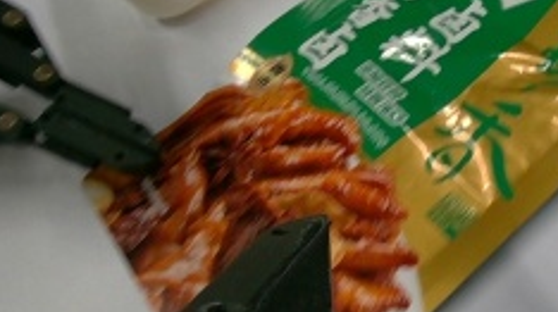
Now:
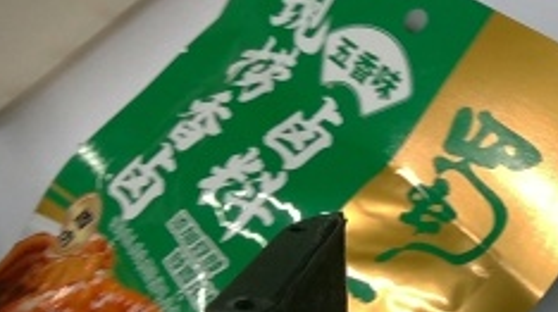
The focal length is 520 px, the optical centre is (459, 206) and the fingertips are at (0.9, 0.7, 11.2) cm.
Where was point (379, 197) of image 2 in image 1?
[519, 57]
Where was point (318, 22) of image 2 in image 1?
out of view
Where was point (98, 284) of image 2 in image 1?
[296, 109]
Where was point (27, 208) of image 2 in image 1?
[212, 75]
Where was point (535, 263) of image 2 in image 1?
out of view
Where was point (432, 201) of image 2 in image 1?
out of view
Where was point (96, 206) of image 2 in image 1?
[288, 61]
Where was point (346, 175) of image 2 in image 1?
[494, 45]
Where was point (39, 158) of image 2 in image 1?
[223, 41]
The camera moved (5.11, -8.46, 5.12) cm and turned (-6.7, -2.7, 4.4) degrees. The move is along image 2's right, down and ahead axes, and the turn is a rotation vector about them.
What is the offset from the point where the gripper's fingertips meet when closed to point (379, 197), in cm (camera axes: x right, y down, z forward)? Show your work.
Match in image 1: (519, 57)
Lens distortion: small
Corrected for the turn = (519, 57) rotated by (6.7, 2.7, -4.4) degrees = (532, -18)
Disparity in y = -18 - 197 = -215 px
Pixels from centre = -18 - 206 = -224 px
Depth = (focal length * move down - pixels from centre * move ahead) / disparity = (520 * (-8.46) - (-224) * 5.12) / (-215) = (-4399.2 - (-1146.88)) / (-215) = -3252.32 / (-215) = 15.1 cm
Right of the camera = (x - centre x) * depth / focal length = (379 - 459) * 15.1 / 520 = -2.3 cm
Down from the camera = (y - centre y) * depth / focal length = (197 - 206) * 15.1 / 520 = -0.3 cm
Offset = (right, down, depth) - fingertips = (-2.3, -0.3, 15.1) - (0.9, 0.7, 11.2) = (-3.2, -1.0, 3.9) cm
Would the fingertips close on that exact spot? no
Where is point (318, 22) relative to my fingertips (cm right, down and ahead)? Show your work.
Match in image 1: out of view, so can't triangulate
Depth by eye: about 17.4 cm
Right of the camera = (x - centre x) * depth / focal length = (318 - 459) * 17.4 / 520 = -4.7 cm
Down from the camera = (y - centre y) * depth / focal length = (22 - 206) * 17.4 / 520 = -6.2 cm
Offset = (right, down, depth) - fingertips = (-4.7, -6.2, 17.4) - (0.9, 0.7, 11.2) = (-5.6, -6.9, 6.2) cm
Would the fingertips close on that exact spot? no
